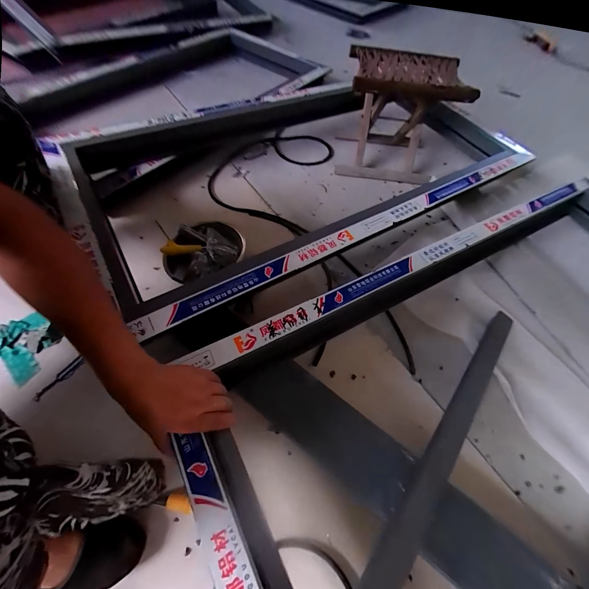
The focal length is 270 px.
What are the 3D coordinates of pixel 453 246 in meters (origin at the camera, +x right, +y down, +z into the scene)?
(0.341, -0.103, 0.573)

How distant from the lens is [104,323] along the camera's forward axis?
1.009ft

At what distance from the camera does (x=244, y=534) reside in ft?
1.009

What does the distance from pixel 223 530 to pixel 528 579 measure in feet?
1.340

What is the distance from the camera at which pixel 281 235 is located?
76.5 cm

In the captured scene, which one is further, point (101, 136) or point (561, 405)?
point (101, 136)

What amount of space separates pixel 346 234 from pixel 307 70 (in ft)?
3.413

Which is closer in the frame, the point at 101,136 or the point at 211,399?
the point at 211,399

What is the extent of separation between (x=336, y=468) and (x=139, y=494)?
0.962ft

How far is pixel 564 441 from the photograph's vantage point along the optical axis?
0.504 m

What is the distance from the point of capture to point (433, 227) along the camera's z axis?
0.759 m

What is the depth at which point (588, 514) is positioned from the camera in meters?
0.458

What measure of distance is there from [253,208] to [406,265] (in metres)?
0.441

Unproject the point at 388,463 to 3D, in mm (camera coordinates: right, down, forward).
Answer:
(147, 264, 417)

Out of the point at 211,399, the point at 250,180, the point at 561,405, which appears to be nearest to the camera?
the point at 211,399

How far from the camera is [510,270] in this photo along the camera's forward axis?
0.690 meters

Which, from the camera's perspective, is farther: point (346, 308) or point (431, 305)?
point (431, 305)

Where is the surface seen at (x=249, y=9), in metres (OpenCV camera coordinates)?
(-0.222, -1.418, 1.328)

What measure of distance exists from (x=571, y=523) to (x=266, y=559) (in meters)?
0.532

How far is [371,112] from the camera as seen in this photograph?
77.7cm

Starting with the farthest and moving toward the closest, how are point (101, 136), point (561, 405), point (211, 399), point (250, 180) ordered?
point (250, 180) > point (101, 136) > point (561, 405) > point (211, 399)

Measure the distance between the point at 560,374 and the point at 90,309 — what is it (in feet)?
2.737

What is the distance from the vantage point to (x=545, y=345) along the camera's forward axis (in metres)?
0.590
